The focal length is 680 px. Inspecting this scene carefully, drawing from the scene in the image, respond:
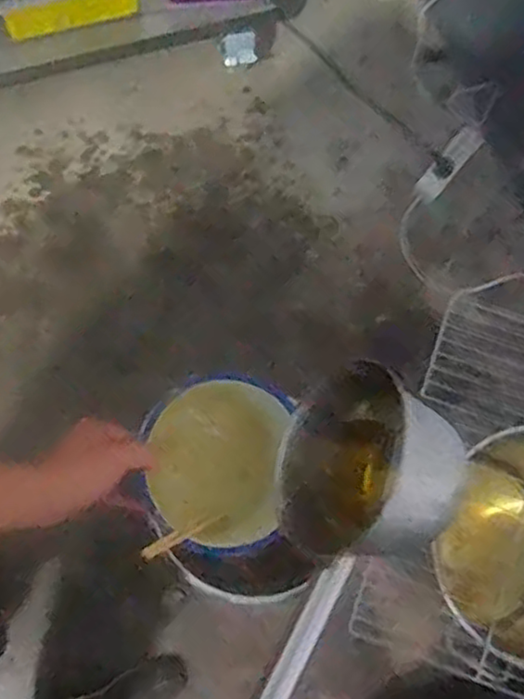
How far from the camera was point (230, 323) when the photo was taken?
1.56 meters

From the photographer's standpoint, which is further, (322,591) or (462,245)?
(462,245)

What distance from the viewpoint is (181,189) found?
1550mm

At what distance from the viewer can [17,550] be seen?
1.30 m

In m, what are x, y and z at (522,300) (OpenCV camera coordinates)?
(0.544, -0.102, 1.515)

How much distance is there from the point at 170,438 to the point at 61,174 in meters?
0.95

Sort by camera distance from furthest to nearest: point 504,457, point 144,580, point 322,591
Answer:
1. point 144,580
2. point 504,457
3. point 322,591

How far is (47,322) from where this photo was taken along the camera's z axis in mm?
1481

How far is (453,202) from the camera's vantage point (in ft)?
5.34

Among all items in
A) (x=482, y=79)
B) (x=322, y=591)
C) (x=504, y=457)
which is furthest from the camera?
(x=482, y=79)

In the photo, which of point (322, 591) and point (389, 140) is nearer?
point (322, 591)

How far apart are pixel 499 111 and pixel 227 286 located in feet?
2.33

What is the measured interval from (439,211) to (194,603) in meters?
1.01

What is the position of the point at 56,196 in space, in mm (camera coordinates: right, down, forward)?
(-458, -340, 1480)

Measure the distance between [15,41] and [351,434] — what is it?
3.845 feet

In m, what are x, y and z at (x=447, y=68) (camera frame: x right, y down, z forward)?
(0.421, -0.650, 1.652)

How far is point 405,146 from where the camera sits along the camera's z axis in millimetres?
1609

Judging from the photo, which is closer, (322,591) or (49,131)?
(322,591)

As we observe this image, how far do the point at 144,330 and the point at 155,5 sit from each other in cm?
66.9

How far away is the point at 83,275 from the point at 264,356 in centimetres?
44.4

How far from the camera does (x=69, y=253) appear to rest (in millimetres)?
1490

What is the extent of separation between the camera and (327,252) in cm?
156.6

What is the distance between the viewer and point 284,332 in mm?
1547
